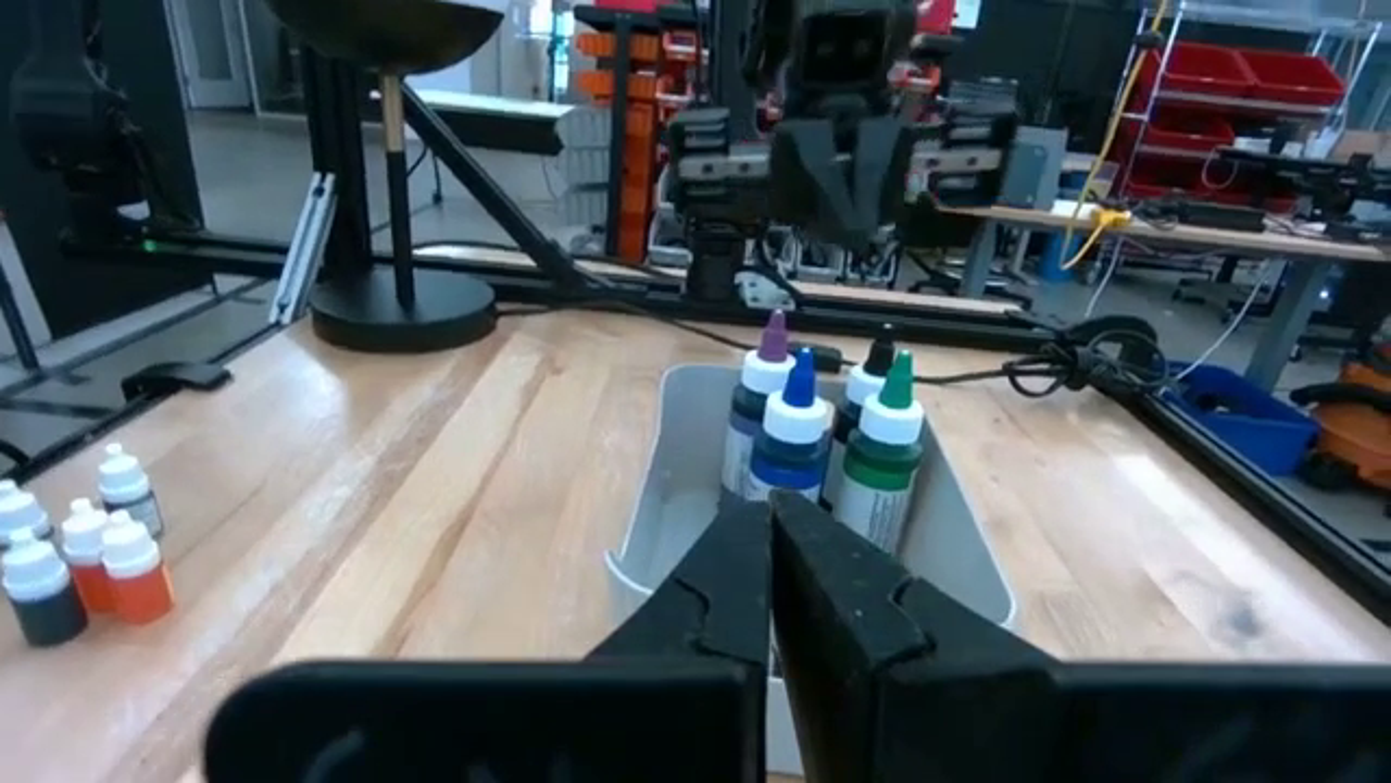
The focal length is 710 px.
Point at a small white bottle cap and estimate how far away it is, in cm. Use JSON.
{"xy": [127, 544], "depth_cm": 28.0}
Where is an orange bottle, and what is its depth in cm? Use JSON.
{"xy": [142, 594], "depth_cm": 28.7}
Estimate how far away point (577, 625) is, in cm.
31.4
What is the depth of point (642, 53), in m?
2.309
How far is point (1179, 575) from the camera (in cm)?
39.0
